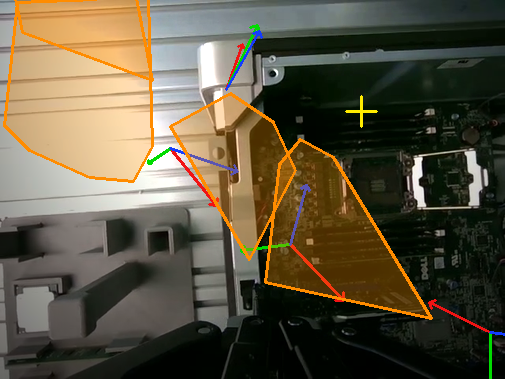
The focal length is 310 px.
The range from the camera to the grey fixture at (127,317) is 36.4cm.
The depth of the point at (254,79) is 20.8cm.
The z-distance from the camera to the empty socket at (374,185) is 35.8cm.
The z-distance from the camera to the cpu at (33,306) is 34.6cm.
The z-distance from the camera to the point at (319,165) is 35.2cm.
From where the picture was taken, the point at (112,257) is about 36.4cm away.
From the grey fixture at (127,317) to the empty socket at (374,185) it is 32.6cm.
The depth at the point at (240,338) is 10.3cm.
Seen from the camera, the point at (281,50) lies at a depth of 20.7cm.
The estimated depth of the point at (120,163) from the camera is 37.1cm.
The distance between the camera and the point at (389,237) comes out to 35.8cm.
